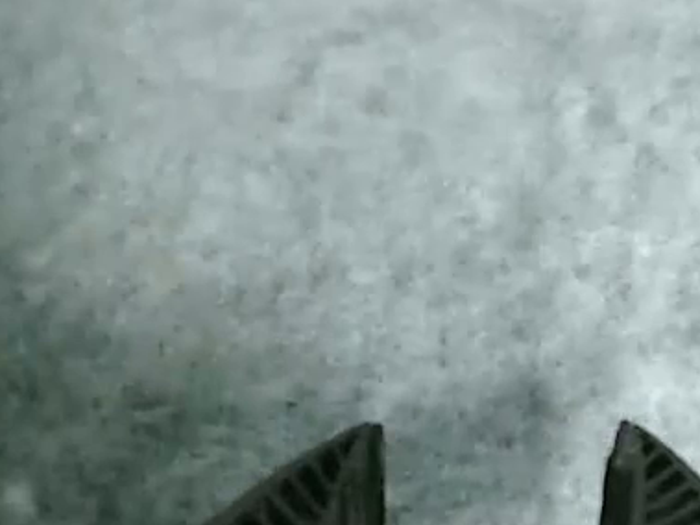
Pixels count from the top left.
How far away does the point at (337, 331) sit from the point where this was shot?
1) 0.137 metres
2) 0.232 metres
1
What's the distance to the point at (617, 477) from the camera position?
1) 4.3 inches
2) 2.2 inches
1
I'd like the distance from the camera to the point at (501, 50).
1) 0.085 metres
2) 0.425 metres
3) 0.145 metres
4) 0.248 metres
3
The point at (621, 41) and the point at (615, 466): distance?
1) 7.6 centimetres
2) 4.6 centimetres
1
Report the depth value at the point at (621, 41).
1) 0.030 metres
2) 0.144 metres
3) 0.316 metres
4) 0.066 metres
2
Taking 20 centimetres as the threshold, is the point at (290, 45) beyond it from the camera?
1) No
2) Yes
1
